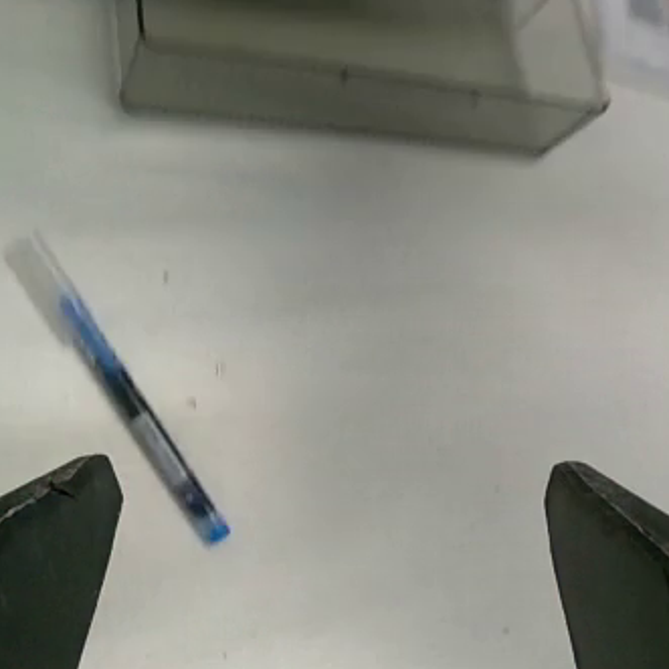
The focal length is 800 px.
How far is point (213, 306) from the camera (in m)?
0.323
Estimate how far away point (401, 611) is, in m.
0.332
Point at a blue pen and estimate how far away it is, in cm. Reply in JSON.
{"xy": [120, 391], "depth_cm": 29.5}
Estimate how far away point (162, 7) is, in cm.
33.8
